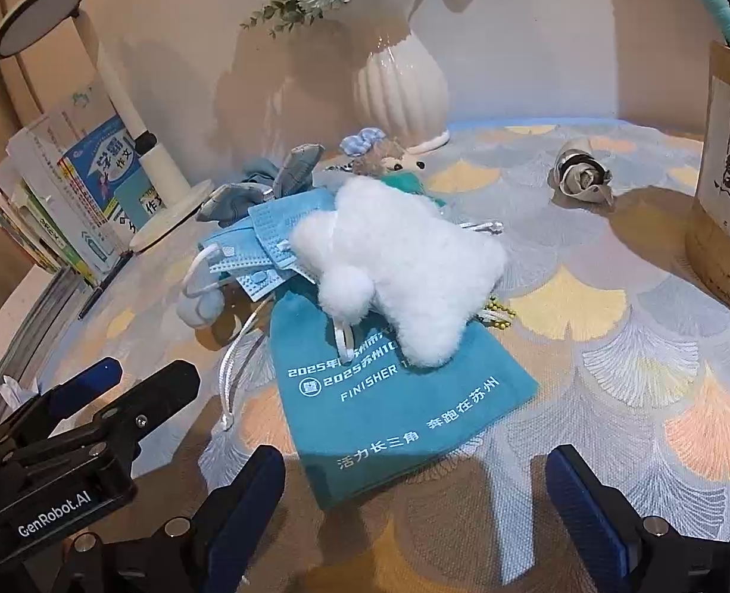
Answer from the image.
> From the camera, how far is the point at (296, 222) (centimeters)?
About 18.4 centimeters.
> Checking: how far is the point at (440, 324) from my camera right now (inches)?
About 5.6 inches.
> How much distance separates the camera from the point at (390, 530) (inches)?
About 4.3 inches.
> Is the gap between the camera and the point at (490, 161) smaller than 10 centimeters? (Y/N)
N.
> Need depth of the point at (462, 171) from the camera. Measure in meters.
About 0.271 meters.
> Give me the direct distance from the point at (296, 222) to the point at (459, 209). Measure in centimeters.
About 10.9 centimeters.
